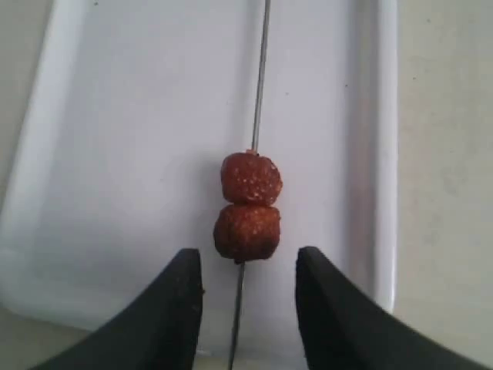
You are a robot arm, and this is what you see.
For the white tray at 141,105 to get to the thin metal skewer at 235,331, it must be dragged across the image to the right.
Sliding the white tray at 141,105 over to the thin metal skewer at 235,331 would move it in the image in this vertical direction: down.
